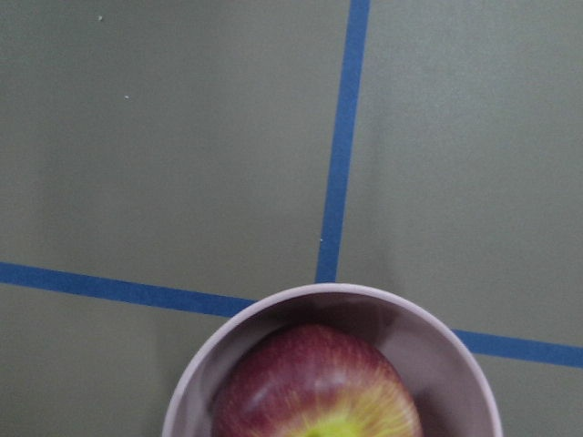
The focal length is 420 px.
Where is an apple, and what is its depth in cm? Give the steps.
Location: (312, 380)
Opposite edges: (225, 380), (401, 380)
Size in pixels = 401 − 225 = 176 px
True size ≈ 6.9 cm
Depth = focal length × true size ÷ size in pixels = 420 × 6.9 ÷ 176 = 16.5 cm
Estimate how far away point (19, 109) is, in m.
0.217
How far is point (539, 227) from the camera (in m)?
0.216
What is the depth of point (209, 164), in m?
0.215
